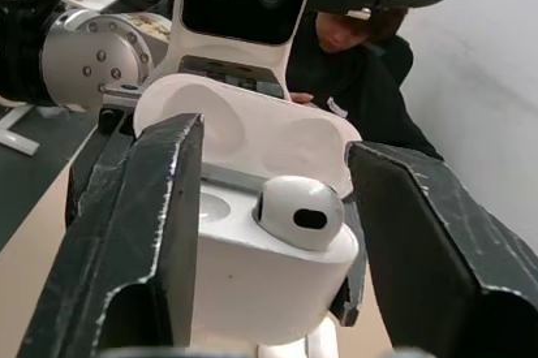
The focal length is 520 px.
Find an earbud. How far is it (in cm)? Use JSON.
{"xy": [300, 210], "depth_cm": 11.0}
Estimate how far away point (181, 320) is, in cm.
6.5
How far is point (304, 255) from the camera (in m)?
0.106
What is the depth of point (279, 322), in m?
0.117
